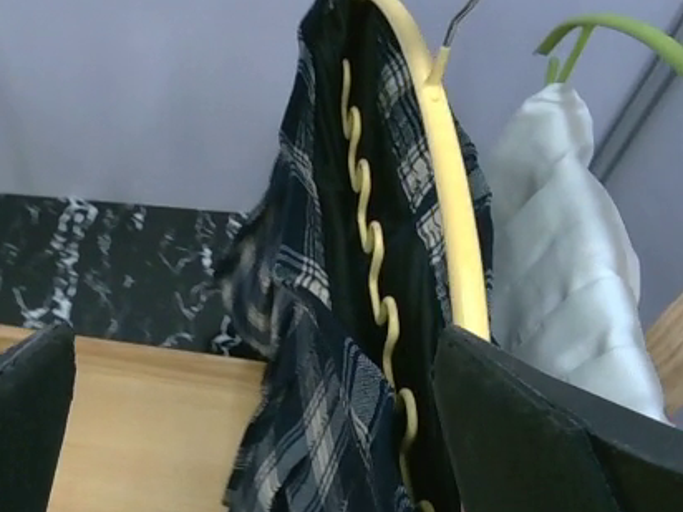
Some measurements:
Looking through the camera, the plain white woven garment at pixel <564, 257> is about 14.2 in away.
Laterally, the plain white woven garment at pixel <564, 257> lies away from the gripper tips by 6.9 in right.
